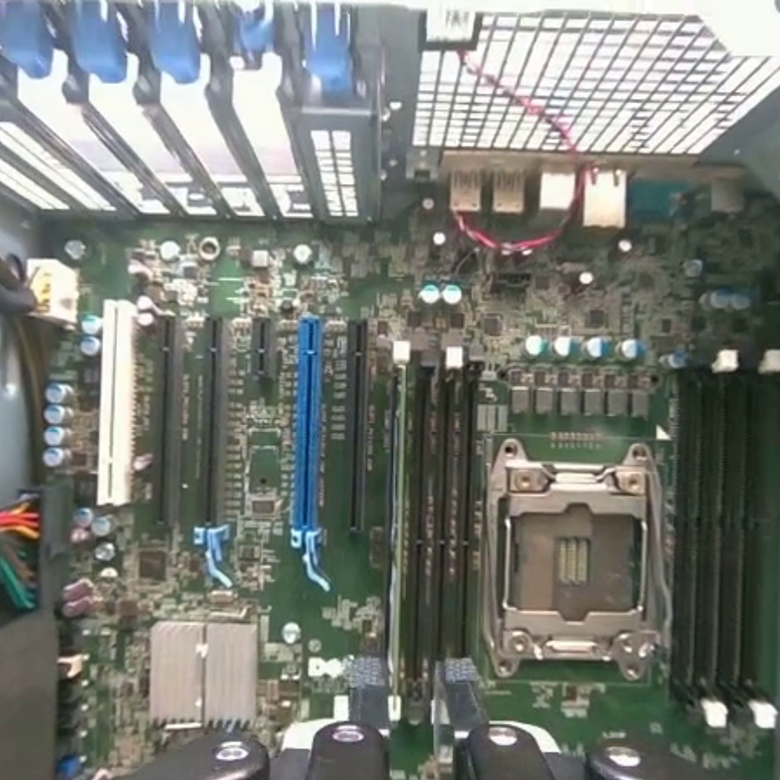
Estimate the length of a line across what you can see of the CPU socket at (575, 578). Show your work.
True size ≈ 8.4 cm
Edges: (573, 659), (578, 464)
Size in pixels = √((578 − 573)² + (659 − 464)²) = 195 px
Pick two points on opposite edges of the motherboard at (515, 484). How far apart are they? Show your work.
True size ≈ 30.9 cm
Edges: (71, 481), (775, 487)
Size in pixels = √((775 − 71)² + (487 − 481)²) = 704 px
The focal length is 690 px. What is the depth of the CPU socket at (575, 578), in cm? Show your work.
Depth = focal length × true size ÷ size in pixels = 690 × 8.4 ÷ 195 = 29.7 cm
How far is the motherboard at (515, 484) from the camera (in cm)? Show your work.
Depth = focal length × true size ÷ size in pixels = 690 × 30.9 ÷ 704 = 30.3 cm
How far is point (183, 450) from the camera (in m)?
0.302
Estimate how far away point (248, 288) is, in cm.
30.3
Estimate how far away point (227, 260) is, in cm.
30.3
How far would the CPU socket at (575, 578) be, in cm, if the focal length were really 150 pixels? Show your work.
Depth = focal length × true size ÷ size in pixels = 150 × 8.4 ÷ 195 = 6.5 cm
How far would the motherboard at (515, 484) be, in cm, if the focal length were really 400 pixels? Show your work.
Depth = focal length × true size ÷ size in pixels = 400 × 30.9 ÷ 704 = 17.6 cm
